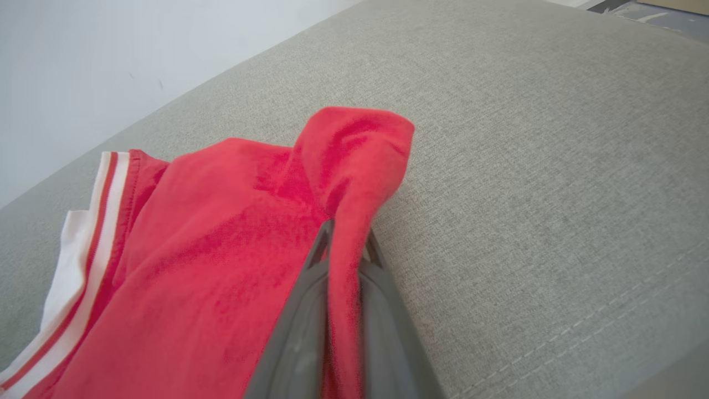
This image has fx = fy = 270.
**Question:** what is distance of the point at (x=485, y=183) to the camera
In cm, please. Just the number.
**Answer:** 14.6

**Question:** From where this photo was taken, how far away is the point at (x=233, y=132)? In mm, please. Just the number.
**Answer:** 231

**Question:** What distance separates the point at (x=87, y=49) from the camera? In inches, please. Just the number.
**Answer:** 17.6

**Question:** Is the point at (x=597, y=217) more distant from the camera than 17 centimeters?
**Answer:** No

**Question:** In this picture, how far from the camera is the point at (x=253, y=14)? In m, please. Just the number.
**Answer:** 0.503

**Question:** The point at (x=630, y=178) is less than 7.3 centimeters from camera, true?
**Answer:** No

